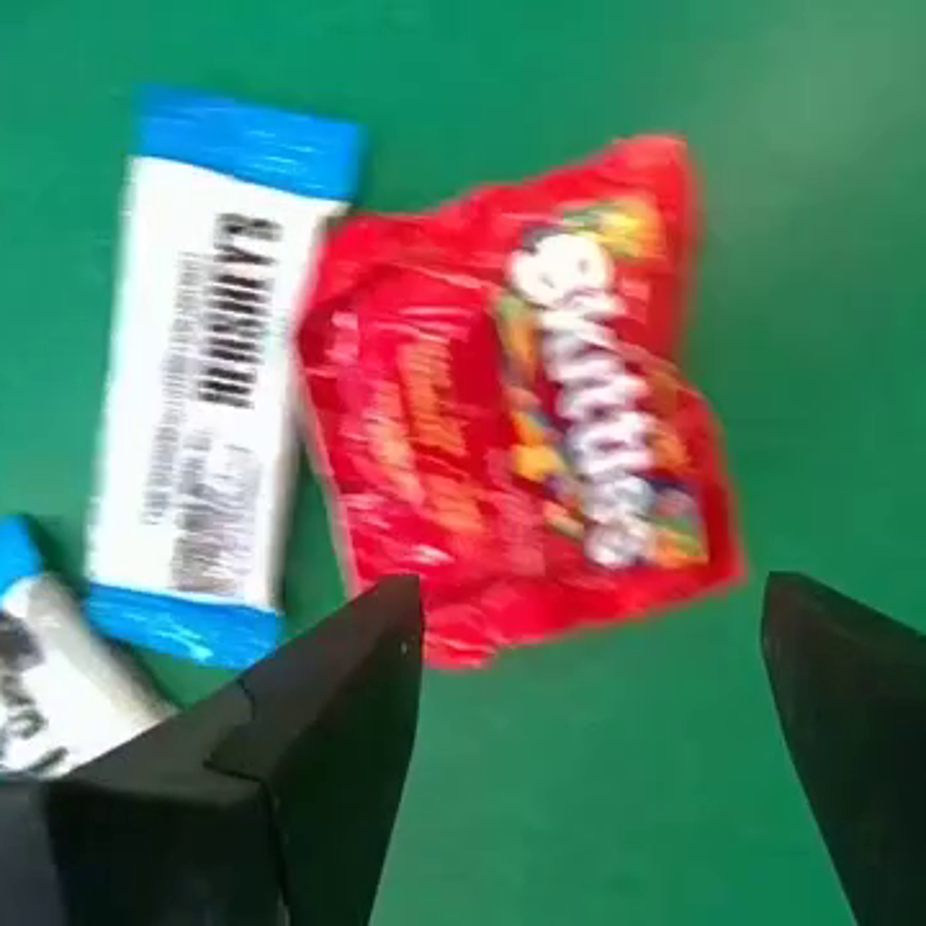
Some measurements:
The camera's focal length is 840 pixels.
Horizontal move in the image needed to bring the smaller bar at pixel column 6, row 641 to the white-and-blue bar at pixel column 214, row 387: right.
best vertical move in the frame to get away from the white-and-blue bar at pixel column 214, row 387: down
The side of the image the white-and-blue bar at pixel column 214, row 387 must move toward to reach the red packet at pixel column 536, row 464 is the right.
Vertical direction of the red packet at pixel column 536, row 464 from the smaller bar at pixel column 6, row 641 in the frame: up
